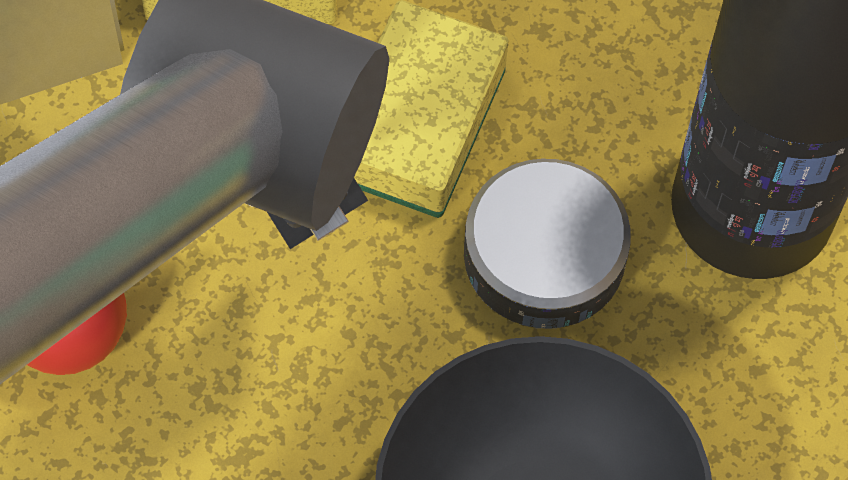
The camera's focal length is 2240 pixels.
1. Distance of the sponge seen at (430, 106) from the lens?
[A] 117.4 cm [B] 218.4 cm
[A] 117.4 cm
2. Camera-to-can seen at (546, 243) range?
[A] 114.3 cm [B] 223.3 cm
[A] 114.3 cm
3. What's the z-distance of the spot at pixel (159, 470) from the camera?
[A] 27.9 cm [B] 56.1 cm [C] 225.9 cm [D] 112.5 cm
[D] 112.5 cm
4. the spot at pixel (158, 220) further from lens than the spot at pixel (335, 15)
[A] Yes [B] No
[B] No
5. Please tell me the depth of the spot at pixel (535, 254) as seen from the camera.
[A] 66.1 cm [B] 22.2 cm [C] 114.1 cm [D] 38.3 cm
[C] 114.1 cm
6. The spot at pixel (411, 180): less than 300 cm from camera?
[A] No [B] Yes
[B] Yes
